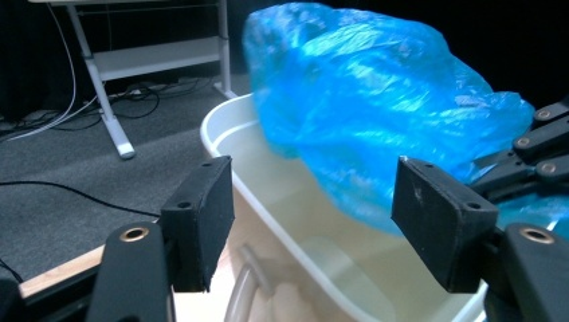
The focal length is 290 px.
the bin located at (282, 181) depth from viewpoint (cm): 25.5
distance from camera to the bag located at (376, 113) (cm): 15.3
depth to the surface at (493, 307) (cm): 6.4
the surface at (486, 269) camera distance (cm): 6.8
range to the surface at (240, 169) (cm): 21.7
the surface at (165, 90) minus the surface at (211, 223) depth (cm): 191.5
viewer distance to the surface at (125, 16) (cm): 159.8
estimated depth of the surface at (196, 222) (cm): 6.9
